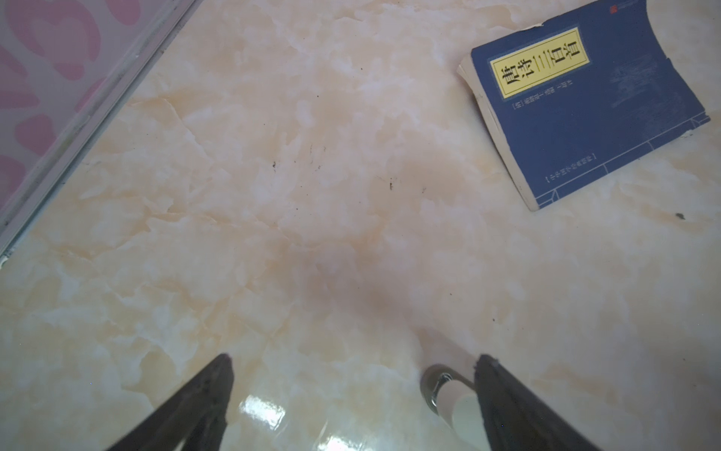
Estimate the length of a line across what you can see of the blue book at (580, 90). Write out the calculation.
Physical size ≈ 12.8 cm
Endpoints: (545, 22), (620, 167)
Size in the image = sqrt((620 - 545)^2 + (167 - 22)^2) = 163 px
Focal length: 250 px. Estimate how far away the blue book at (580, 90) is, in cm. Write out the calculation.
Distance = focal length * physical size / size in the image = 250 * 12.8 / 163 = 19.6 cm
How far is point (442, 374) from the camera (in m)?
0.17
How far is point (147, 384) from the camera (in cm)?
16.5
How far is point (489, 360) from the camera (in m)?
0.09
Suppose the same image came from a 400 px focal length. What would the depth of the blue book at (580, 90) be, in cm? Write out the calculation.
Distance = focal length * physical size / size in the image = 400 * 12.8 / 163 = 31.4 cm
